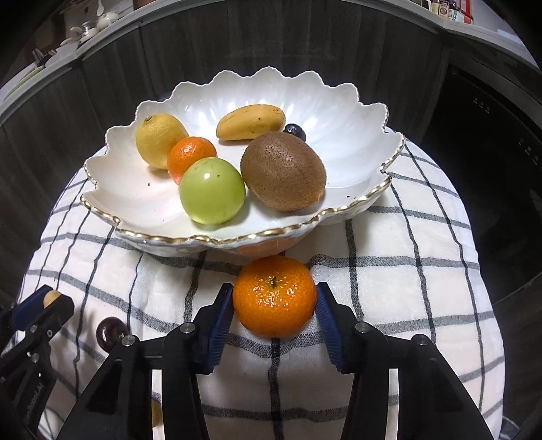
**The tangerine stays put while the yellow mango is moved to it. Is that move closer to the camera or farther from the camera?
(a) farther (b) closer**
b

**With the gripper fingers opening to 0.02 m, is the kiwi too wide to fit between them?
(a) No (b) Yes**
b

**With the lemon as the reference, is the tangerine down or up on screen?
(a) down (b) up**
a

